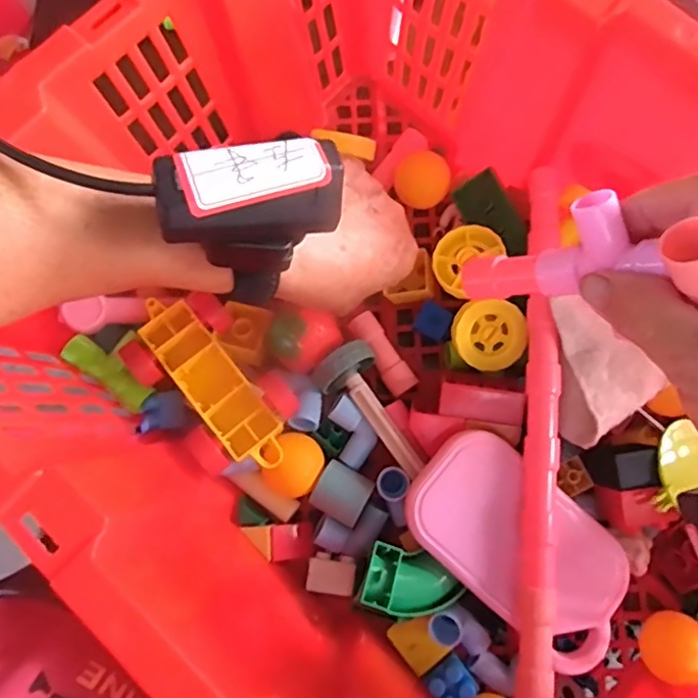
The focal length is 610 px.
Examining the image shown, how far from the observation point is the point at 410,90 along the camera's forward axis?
16.66 inches

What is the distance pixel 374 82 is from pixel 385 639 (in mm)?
368

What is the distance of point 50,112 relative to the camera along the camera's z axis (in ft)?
0.900

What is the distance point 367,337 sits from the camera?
38.2cm

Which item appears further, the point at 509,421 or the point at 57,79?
the point at 509,421

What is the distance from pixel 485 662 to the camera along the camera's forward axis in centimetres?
34.7

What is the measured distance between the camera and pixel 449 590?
1.109ft

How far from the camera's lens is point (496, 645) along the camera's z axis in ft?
1.169

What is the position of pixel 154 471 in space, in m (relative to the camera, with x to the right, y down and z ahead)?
(-0.103, 0.065, 0.329)

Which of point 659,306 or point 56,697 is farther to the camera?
point 56,697

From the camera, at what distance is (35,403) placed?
297 mm

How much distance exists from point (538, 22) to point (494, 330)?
166 mm

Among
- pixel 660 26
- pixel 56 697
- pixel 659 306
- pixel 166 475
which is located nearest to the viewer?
pixel 659 306

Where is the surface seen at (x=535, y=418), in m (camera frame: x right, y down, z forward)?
(0.102, 0.038, 0.335)

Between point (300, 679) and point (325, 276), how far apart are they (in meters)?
0.180

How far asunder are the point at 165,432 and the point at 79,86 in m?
0.198

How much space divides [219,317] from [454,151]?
0.203 meters

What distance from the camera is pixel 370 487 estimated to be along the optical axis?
0.358 meters

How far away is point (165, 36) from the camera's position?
30.3cm

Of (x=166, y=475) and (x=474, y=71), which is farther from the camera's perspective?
(x=474, y=71)

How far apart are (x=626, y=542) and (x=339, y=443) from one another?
174 millimetres

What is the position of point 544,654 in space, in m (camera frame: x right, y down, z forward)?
(0.098, 0.152, 0.309)

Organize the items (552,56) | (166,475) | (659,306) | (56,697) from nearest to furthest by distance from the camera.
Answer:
(659,306)
(56,697)
(552,56)
(166,475)
